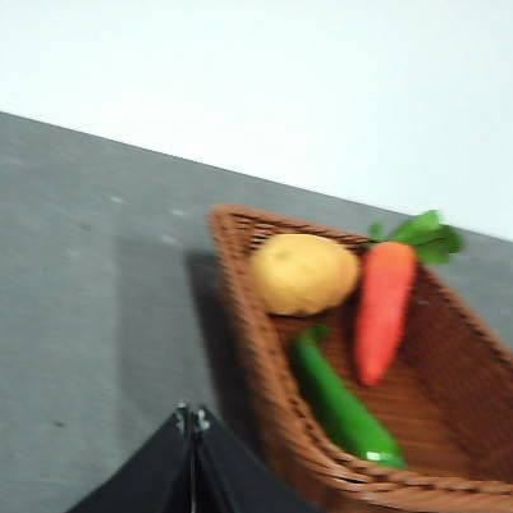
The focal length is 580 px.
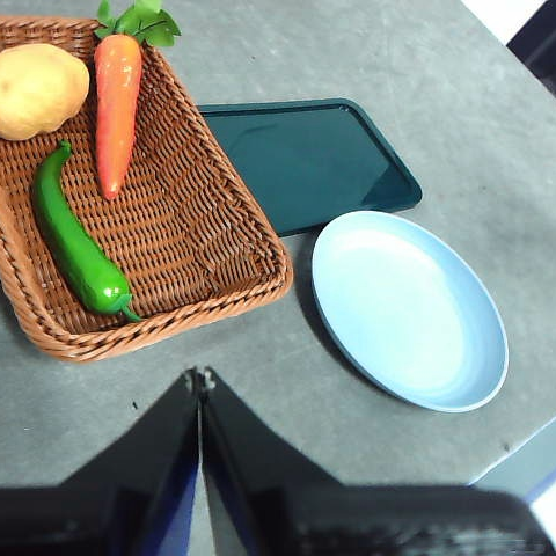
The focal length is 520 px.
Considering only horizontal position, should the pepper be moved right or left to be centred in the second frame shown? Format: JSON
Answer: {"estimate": "right"}
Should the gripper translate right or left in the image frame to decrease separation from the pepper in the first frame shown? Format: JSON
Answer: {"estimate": "right"}
